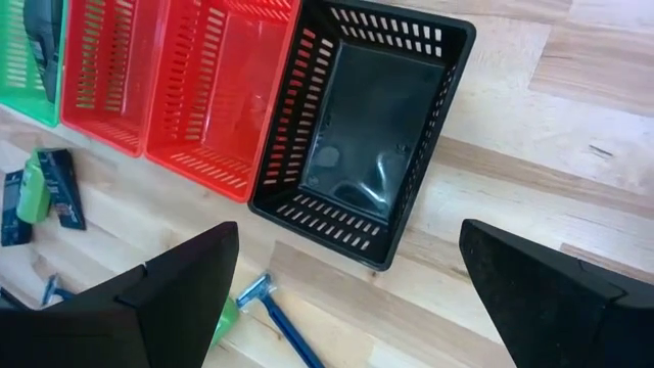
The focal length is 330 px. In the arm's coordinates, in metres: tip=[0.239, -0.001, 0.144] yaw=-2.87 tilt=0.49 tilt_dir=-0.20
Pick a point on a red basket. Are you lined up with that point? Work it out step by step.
Red basket: at (228, 36)
Going straight down, the gripper lands at: (415, 191)
Gap right in the picture ≈ -0.177 m
Gap up in the picture ≈ 0.120 m
Picture right, in the arm's axes = (cos(yaw), sin(yaw)) = (cos(-2.87), sin(-2.87)) = (-0.963, -0.268)
Picture up, in the arm's axes = (-sin(yaw), cos(yaw)) = (0.268, -0.963)
Move = gap right * picture right + gap up * picture up = -0.177 * (-0.963, -0.268) + 0.120 * (0.268, -0.963) = (0.203, -0.068) m
New position = tip + move = (0.239, -0.001) + (0.203, -0.068) = (0.442, -0.069) m
Length of the move = sqrt(0.203^2 + (-0.068)^2) = 0.214 m
Lined up (within 0.02 m)? 0.214 >= 0.02, so no
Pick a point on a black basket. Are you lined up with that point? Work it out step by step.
Black basket: at (378, 55)
Going straight down, the gripper lands at: (415, 191)
Gap right in the picture ≈ -0.040 m
Gap up in the picture ≈ 0.092 m
Picture right, in the arm's axes = (cos(yaw), sin(yaw)) = (cos(-2.87), sin(-2.87)) = (-0.963, -0.268)
Picture up, in the arm's axes = (-sin(yaw), cos(yaw)) = (0.268, -0.963)
Move = gap right * picture right + gap up * picture up = -0.040 * (-0.963, -0.268) + 0.092 * (0.268, -0.963) = (0.063, -0.078) m
New position = tip + move = (0.239, -0.001) + (0.063, -0.078) = (0.302, -0.079) m
Length of the move = sqrt(0.063^2 + (-0.078)^2) = 0.100 m
Lined up (within 0.02 m)? 0.100 >= 0.02, so no
